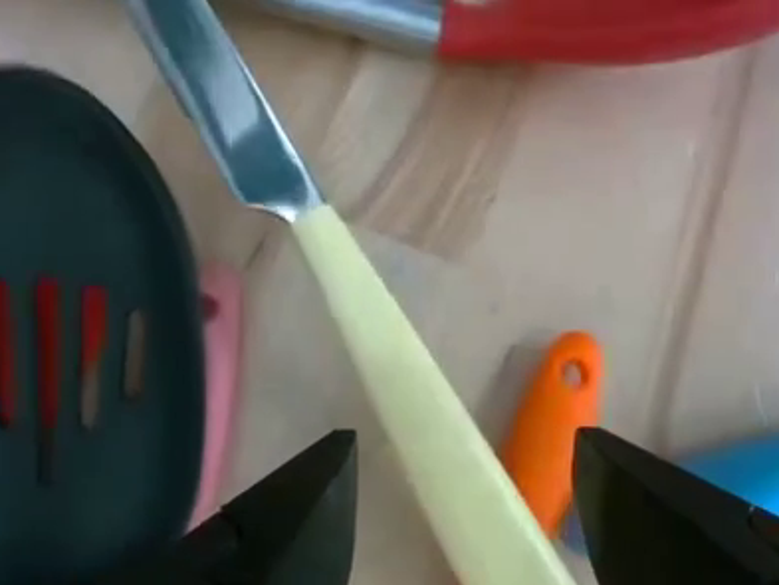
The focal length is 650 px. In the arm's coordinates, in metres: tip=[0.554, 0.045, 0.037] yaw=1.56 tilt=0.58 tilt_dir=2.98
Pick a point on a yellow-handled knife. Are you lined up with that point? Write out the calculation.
Yellow-handled knife: pixel (423, 439)
Where the gripper would land: (464, 471)
Offset right in the picture ≈ -0.008 m
Offset up in the picture ≈ 0.006 m
Picture right, in the arm's axes = (cos(yaw), sin(yaw)) = (cos(1.56), sin(1.56)) = (0.011, 1.000)
Picture up, in the arm's axes = (-sin(yaw), cos(yaw)) = (-1.000, 0.011)
Move = offset right * picture right + offset up * picture up = -0.008 * (0.011, 1.000) + 0.006 * (-1.000, 0.011) = (-0.006, -0.008) m
Target = tip + move = (0.554, 0.045) + (-0.006, -0.008) = (0.548, 0.037) m
Distance to move = sqrt((-0.006)^2 + (-0.008)^2) = 0.010 m
Lined up (within 0.02 m)? 0.010 < 0.02, so yes
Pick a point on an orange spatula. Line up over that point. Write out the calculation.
Orange spatula: pixel (548, 433)
Where the gripper would land: (464, 471)
Offset right in the picture ≈ 0.022 m
Offset up in the picture ≈ 0.009 m
Picture right, in the arm's axes = (cos(yaw), sin(yaw)) = (cos(1.56), sin(1.56)) = (0.011, 1.000)
Picture up, in the arm's axes = (-sin(yaw), cos(yaw)) = (-1.000, 0.011)
Move = offset right * picture right + offset up * picture up = 0.022 * (0.011, 1.000) + 0.009 * (-1.000, 0.011) = (-0.009, 0.022) m
Target = tip + move = (0.554, 0.045) + (-0.009, 0.022) = (0.545, 0.067) m
Distance to move = sqrt((-0.009)^2 + 0.022^2) = 0.024 m
Lined up already (within 0.02 m)? 0.024 >= 0.02, so no
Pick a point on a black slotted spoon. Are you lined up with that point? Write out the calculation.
Black slotted spoon: pixel (6, 338)
Where the gripper would land: (464, 471)
Offset right in the picture ≈ -0.089 m
Offset up in the picture ≈ 0.024 m
Picture right, in the arm's axes = (cos(yaw), sin(yaw)) = (cos(1.56), sin(1.56)) = (0.011, 1.000)
Picture up, in the arm's axes = (-sin(yaw), cos(yaw)) = (-1.000, 0.011)
Move = offset right * picture right + offset up * picture up = -0.089 * (0.011, 1.000) + 0.024 * (-1.000, 0.011) = (-0.025, -0.089) m
Target = tip + move = (0.554, 0.045) + (-0.025, -0.089) = (0.529, -0.044) m
Distance to move = sqrt((-0.025)^2 + (-0.089)^2) = 0.092 m
Lined up (within 0.02 m)? 0.092 >= 0.02, so no
